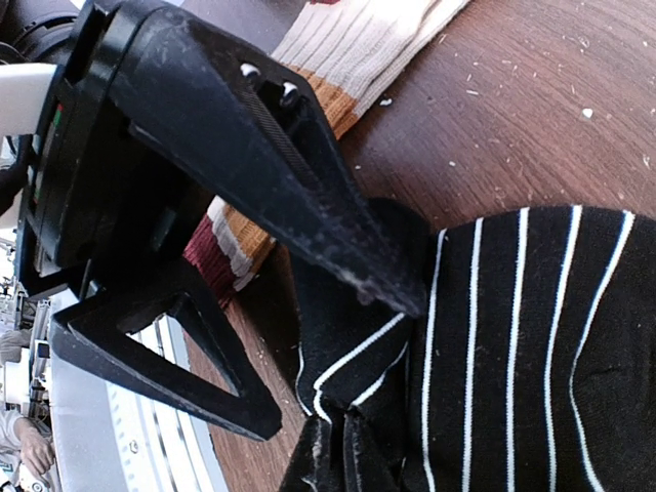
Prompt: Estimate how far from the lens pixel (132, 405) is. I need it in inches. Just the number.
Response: 7.8

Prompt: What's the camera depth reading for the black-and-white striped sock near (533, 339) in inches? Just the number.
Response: 2.7

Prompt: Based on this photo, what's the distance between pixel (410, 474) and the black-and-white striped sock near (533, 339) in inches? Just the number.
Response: 1.9

